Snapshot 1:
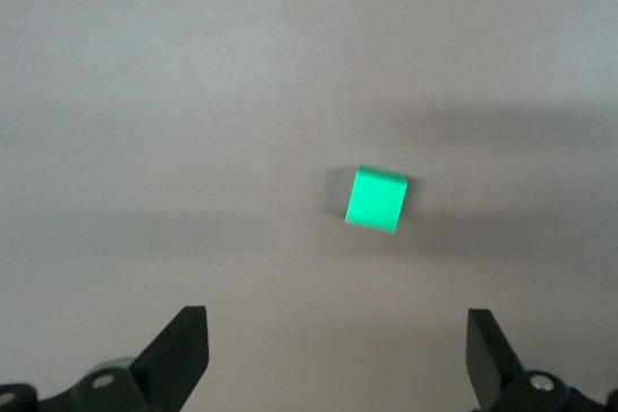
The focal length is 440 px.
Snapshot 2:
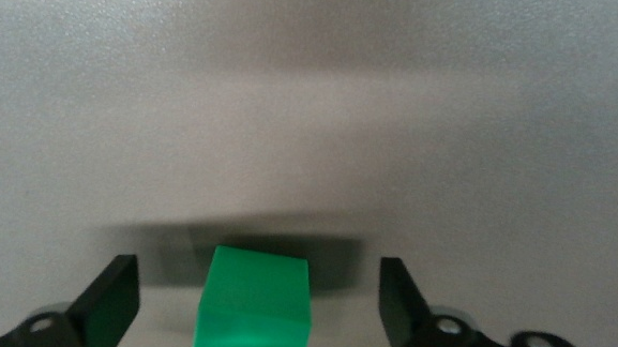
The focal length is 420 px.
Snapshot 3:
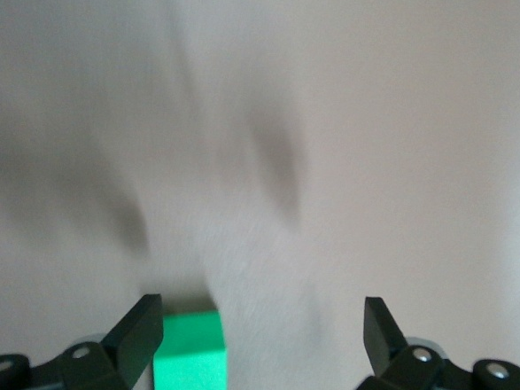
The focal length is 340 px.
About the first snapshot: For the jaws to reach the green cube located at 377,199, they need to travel 0.02 metres right, 0.03 metres up and 0.13 metres forward.
